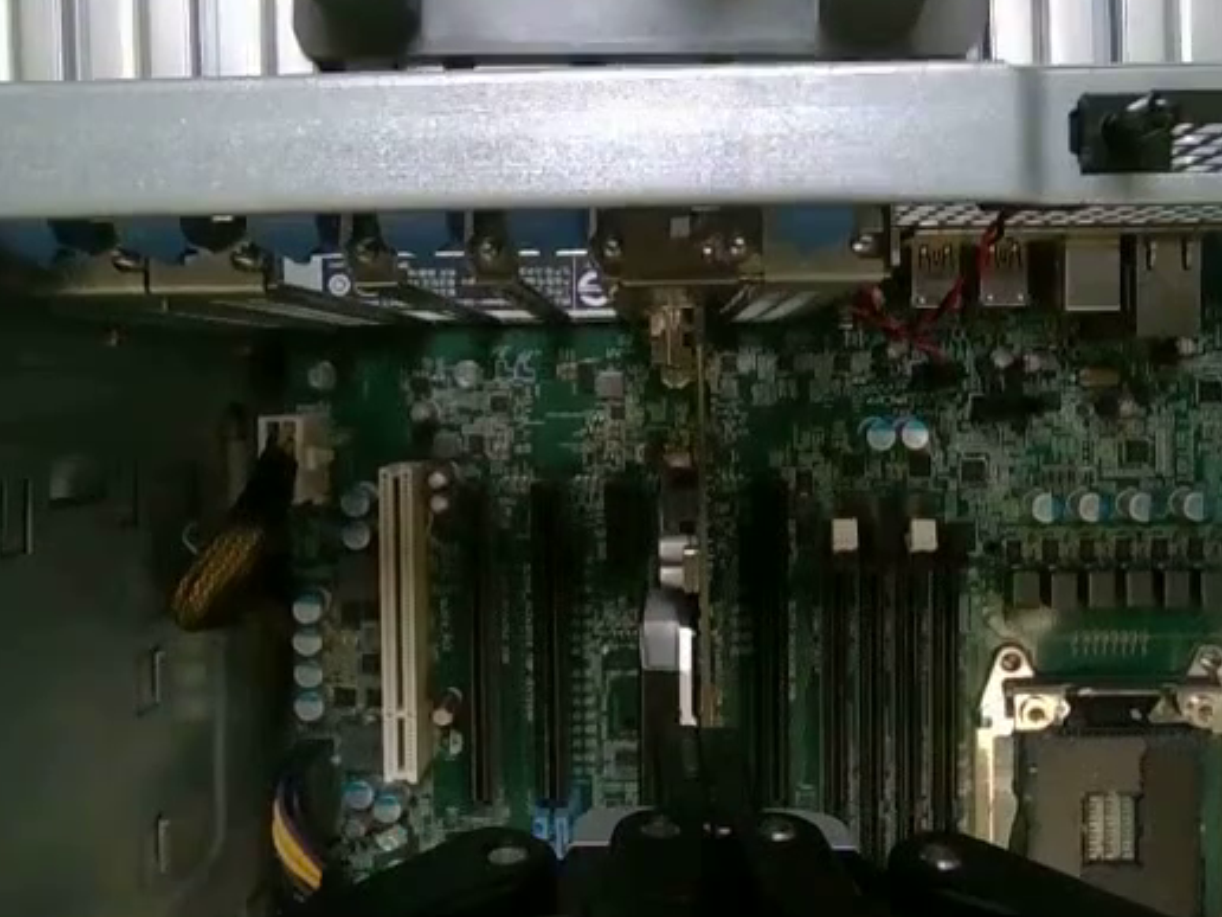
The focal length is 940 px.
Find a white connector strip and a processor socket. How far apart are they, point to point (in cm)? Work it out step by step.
White connector strip: at (403, 621), depth ≈ 25.7 cm
Processor socket: at (1102, 773), depth ≈ 25.8 cm
Offset across the image ≈ 19.9 cm
Depth offset = 25.8 - 25.7 = 0.1 cm
Straight-line distance = sqrt(offset across the image^2 + depth offset^2) = sqrt(19.9^2 + 0.1^2) = 19.9 cm
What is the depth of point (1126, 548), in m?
0.257
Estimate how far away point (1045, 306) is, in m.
0.247
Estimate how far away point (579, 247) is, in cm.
14.9
